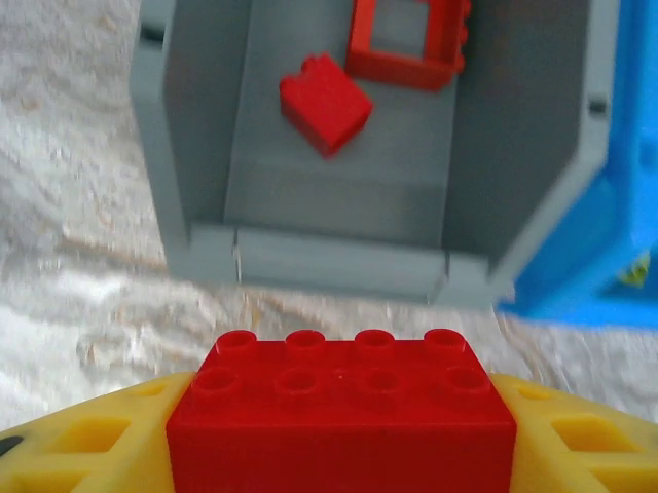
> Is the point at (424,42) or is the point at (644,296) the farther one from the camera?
the point at (424,42)
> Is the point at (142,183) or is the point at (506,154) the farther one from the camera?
the point at (142,183)
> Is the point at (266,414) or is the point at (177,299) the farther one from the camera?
the point at (177,299)
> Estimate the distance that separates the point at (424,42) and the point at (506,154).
~10.9 centimetres
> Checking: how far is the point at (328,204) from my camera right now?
Maybe 23.5 centimetres.
